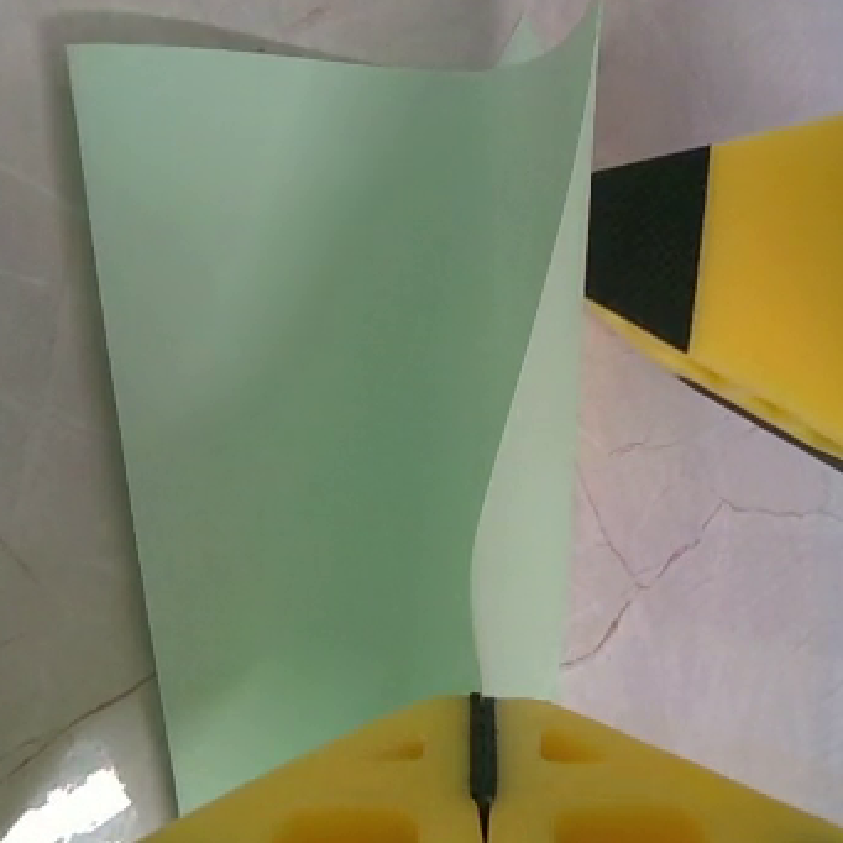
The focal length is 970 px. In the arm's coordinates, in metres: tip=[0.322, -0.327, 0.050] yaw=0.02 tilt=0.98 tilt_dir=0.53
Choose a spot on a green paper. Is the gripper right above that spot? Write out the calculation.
Green paper: pixel (339, 248)
Spot straight below the gripper: (273, 688)
Offset right in the image ≈ 0.009 m
Offset up in the image ≈ 0.051 m
Image right, in the arm's axes = (cos(yaw), sin(yaw)) = (cos(0.02), sin(0.02)) = (1.000, 0.020)
Image up, in the arm's axes = (-sin(yaw), cos(yaw)) = (-0.020, 1.000)
Move = offset right × image right + offset up × image up = 0.009 × (1.000, 0.020) + 0.051 × (-0.020, 1.000) = (0.008, 0.051) m
Target = tip + move = (0.322, -0.327) + (0.008, 0.051) = (0.330, -0.276) m
Distance to move = √(0.008² + 0.051²) = 0.052 m
Lined up (within 0.02 m)? 0.052 ≥ 0.02, so no
